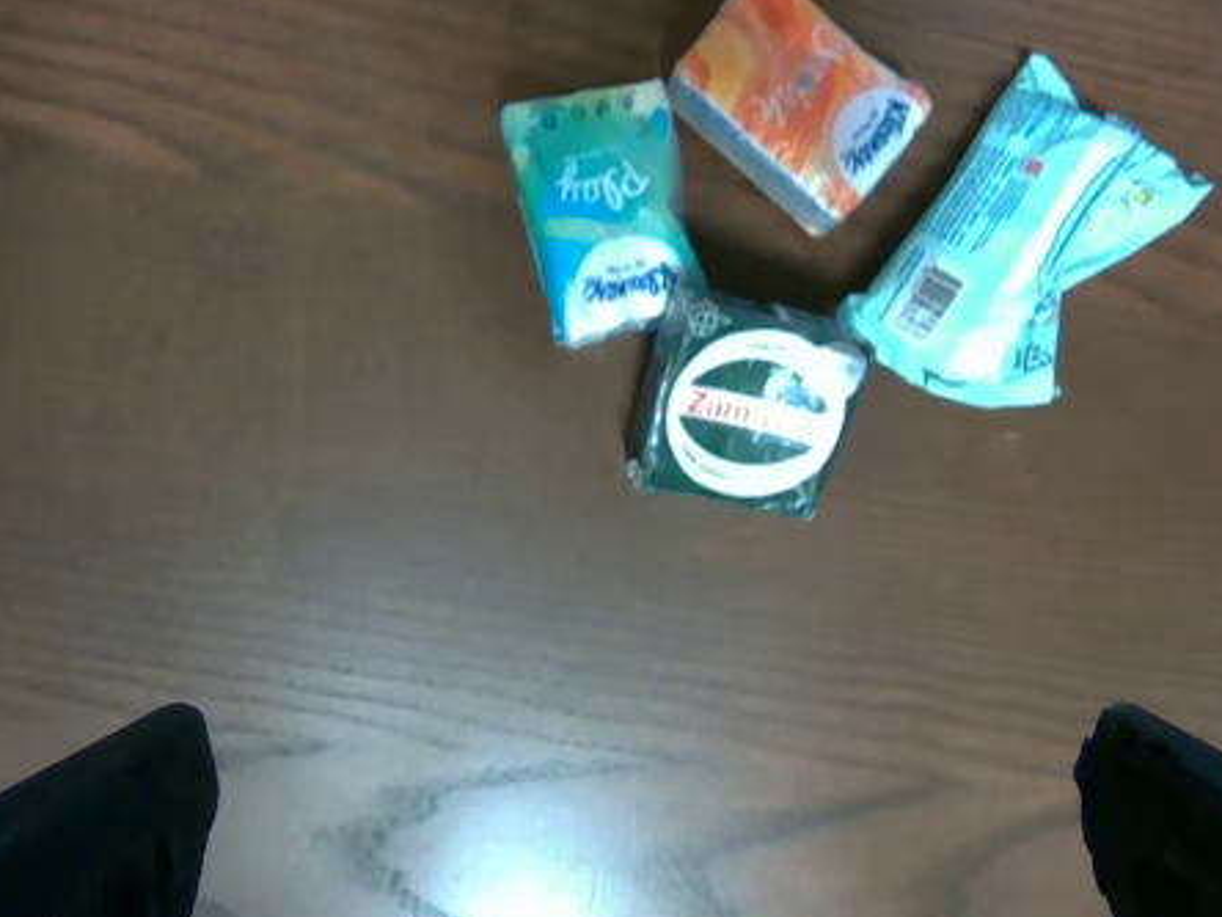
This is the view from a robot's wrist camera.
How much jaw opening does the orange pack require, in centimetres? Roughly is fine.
7 cm

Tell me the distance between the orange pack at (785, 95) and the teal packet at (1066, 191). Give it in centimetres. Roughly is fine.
10 cm

